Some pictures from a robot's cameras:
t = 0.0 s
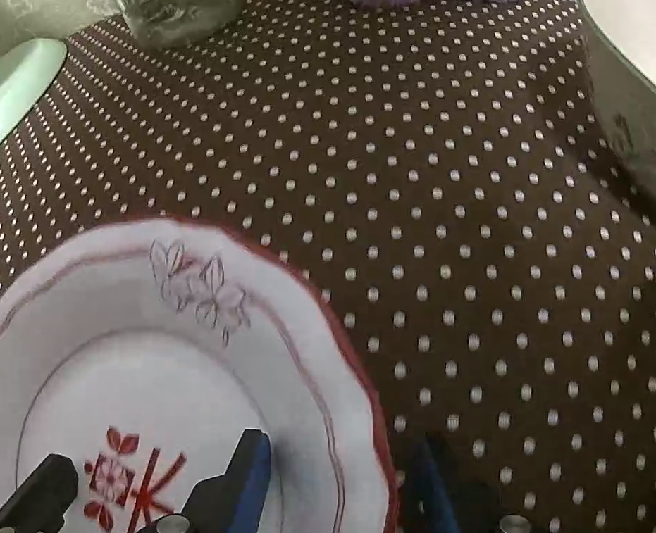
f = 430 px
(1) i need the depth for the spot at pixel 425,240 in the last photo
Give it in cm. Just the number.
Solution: 15.3
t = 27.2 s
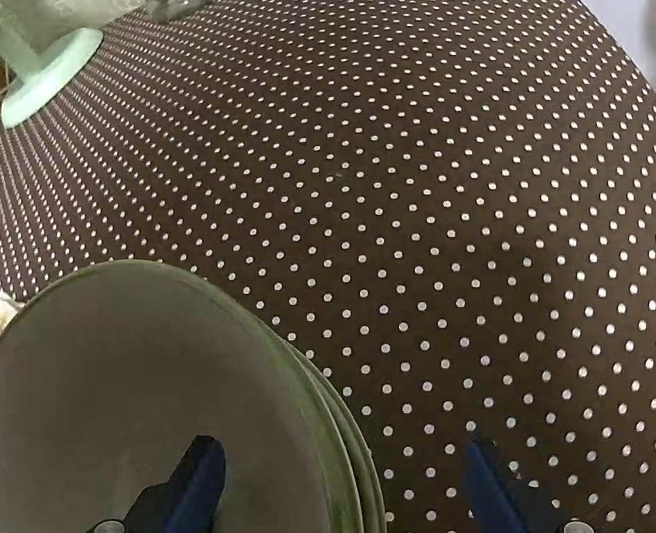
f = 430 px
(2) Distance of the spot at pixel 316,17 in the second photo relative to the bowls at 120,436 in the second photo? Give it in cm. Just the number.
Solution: 33.5
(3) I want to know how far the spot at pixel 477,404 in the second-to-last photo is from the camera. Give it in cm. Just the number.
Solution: 12.3
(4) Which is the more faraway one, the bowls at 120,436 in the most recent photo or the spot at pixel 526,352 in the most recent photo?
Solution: spot at pixel 526,352 in the most recent photo
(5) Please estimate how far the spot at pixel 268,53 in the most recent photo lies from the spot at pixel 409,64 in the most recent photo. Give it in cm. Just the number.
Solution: 11.4
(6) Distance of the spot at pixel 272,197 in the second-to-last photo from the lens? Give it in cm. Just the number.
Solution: 17.3
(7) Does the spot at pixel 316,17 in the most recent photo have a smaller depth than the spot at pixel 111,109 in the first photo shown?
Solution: no
